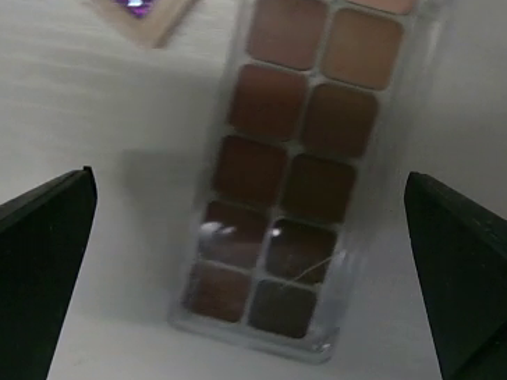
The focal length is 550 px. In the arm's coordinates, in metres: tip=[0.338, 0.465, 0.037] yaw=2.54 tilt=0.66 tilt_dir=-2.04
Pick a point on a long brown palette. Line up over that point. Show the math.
Long brown palette: at (305, 190)
Spot straight below the gripper: (253, 170)
Error right in the image ≈ 0.015 m
Error up in the image ≈ -0.006 m
Image right, in the arm's axes = (cos(yaw), sin(yaw)) = (cos(2.54), sin(2.54)) = (-0.824, 0.566)
Image up, in the arm's axes = (-sin(yaw), cos(yaw)) = (-0.566, -0.824)
Move = error right · image right + error up · image up = 0.015 · (-0.824, 0.566) + (-0.006) · (-0.566, -0.824) = (-0.009, 0.013) m
New position = tip + move = (0.338, 0.465) + (-0.009, 0.013) = (0.329, 0.478) m
Length of the move = √((-0.009)² + 0.013²) = 0.016 m
Lined up before the move (within 0.02 m)? 0.016 < 0.02, so yes
